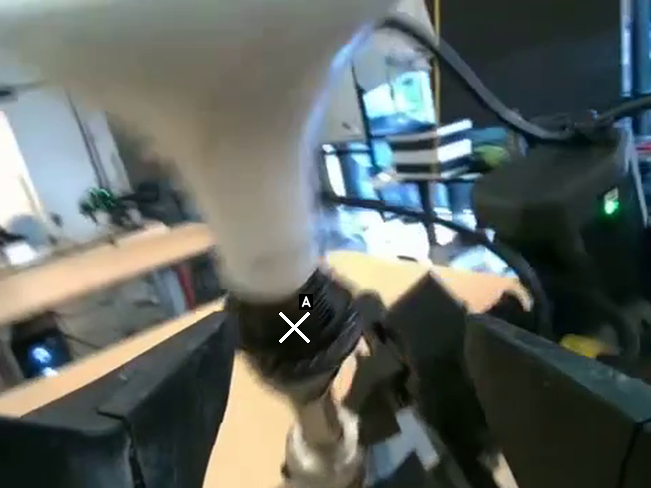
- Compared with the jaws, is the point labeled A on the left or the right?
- Left
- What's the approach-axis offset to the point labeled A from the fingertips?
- 28 millimetres
